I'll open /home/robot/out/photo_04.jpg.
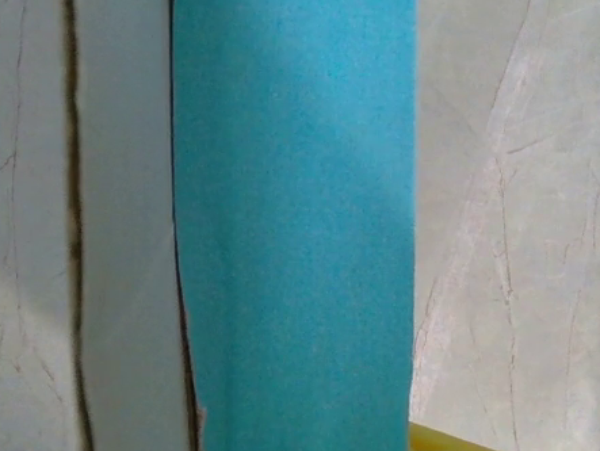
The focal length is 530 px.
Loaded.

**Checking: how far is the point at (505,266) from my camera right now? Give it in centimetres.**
20.8

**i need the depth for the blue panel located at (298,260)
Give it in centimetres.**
5.8

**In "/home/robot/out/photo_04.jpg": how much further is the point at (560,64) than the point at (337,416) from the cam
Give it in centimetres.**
14.8

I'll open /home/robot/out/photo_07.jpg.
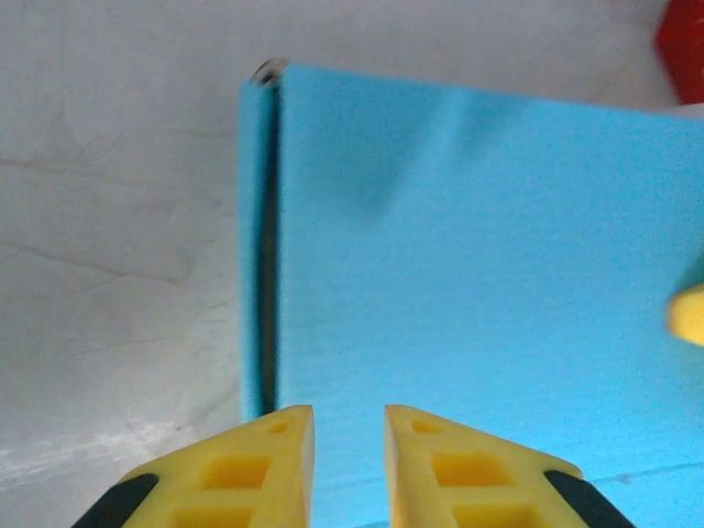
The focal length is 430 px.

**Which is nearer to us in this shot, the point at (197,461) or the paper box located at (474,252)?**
point at (197,461)

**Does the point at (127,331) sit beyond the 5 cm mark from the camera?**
Yes

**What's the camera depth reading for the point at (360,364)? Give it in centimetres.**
11.4

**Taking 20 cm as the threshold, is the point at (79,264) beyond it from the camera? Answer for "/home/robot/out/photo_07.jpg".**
No

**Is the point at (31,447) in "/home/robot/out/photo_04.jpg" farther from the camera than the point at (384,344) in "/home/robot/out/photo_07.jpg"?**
Yes

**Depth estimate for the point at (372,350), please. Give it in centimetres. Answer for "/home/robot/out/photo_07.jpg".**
11.4

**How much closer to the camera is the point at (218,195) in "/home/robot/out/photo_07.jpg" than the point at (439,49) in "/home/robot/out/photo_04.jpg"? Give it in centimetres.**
7.4

